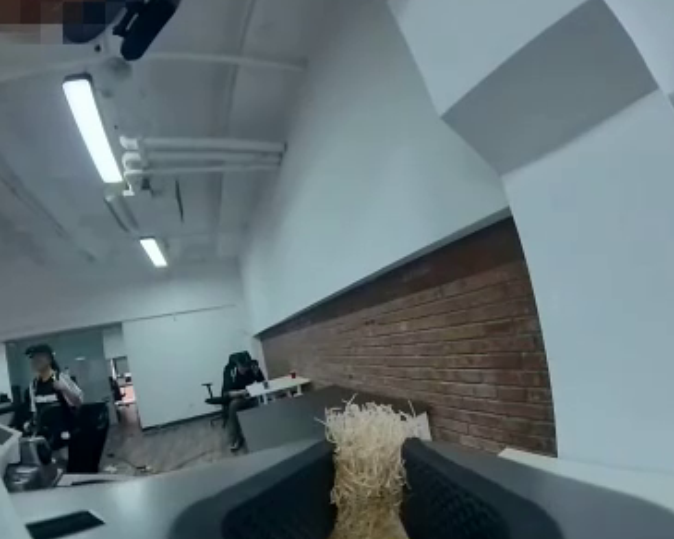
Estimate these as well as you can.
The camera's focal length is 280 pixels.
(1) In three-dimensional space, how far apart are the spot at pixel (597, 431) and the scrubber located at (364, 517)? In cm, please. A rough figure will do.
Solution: 65
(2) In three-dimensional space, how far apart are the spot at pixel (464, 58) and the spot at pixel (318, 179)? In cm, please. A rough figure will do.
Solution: 128
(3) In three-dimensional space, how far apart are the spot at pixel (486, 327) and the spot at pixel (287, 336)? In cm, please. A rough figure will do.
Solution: 273
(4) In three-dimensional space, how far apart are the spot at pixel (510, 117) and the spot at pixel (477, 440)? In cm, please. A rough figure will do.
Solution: 108
